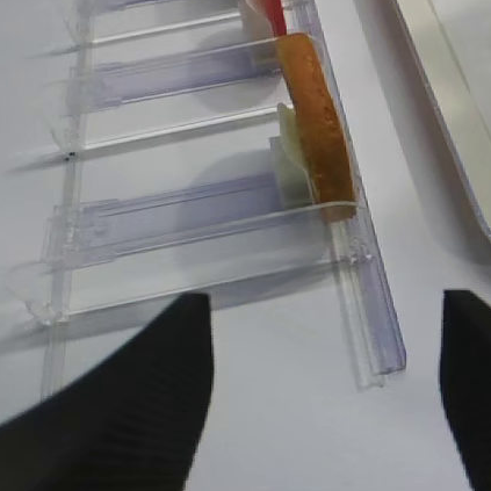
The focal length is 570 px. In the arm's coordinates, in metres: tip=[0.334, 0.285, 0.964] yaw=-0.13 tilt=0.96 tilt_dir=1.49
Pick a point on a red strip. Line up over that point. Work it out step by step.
Red strip: at (273, 5)
Spot straight below the gripper: (349, 467)
Gap right in the image ≈ -0.040 m
Gap up in the image ≈ 0.270 m
Image right, in the arm's axes = (cos(yaw), sin(yaw)) = (cos(-0.13), sin(-0.13)) = (0.992, -0.130)
Image up, in the arm's axes = (-sin(yaw), cos(yaw)) = (0.130, 0.992)
Move = gap right × image right + gap up × image up = -0.040 × (0.992, -0.130) + 0.270 × (0.130, 0.992) = (-0.005, 0.273) m
Goal = tip + move = (0.334, 0.285) + (-0.005, 0.273) = (0.329, 0.558) m
Length of the move = √((-0.005)² + 0.273²) = 0.273 m
Lined up already (within 0.02 m)? 0.273 ≥ 0.02, so no
